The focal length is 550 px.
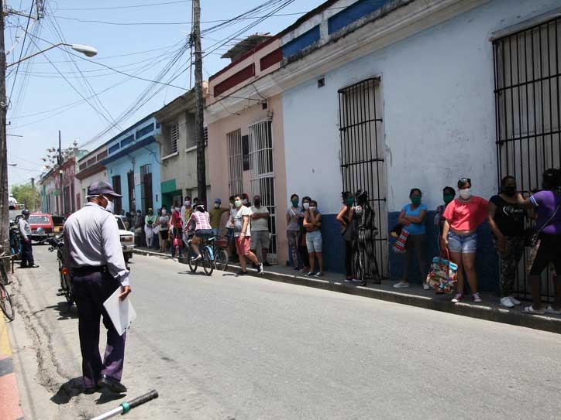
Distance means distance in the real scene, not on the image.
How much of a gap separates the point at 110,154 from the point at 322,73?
25.4 meters

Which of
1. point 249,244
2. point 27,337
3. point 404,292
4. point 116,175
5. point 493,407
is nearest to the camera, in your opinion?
point 493,407

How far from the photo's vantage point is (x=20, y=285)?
42.7ft

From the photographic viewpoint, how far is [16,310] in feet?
31.9

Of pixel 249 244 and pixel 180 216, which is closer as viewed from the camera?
pixel 249 244

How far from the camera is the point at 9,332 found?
7.88 meters

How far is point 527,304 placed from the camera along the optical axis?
7464mm

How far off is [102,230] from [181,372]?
1.63 m

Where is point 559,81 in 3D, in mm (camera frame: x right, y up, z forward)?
(3834, 1770, 7620)

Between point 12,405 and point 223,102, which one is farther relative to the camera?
point 223,102

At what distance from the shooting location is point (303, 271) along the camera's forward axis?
41.7 feet

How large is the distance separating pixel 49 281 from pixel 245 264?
4.72m

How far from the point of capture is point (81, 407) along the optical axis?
4612 millimetres

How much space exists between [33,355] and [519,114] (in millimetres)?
7290

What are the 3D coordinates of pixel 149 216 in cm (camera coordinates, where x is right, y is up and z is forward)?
(-562, -30, 2384)

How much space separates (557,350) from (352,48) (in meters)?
7.71

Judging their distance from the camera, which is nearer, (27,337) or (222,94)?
(27,337)

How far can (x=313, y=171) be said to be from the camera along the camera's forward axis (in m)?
13.2

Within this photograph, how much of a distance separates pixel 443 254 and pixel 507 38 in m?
3.39

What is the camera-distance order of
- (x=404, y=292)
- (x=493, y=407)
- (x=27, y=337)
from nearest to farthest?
(x=493, y=407) < (x=27, y=337) < (x=404, y=292)

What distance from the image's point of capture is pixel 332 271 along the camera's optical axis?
1248cm

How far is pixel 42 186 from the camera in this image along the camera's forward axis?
70605 mm

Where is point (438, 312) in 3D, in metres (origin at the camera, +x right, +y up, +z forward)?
(2.29, -1.48, 8.02)
